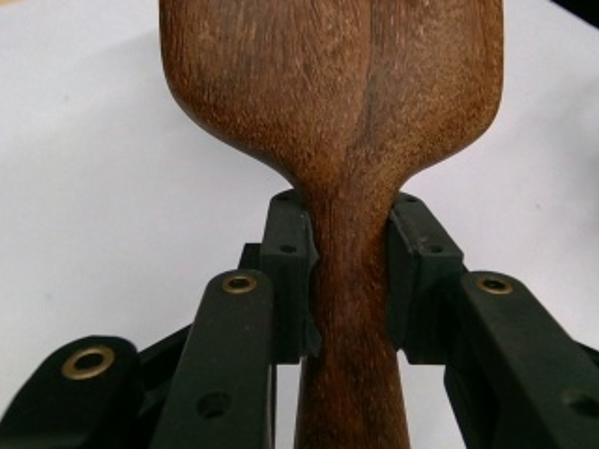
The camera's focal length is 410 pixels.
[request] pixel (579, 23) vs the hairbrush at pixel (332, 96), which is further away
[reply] pixel (579, 23)
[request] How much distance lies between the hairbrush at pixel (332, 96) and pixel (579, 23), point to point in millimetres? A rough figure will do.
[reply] 497
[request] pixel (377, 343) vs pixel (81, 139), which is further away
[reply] pixel (81, 139)
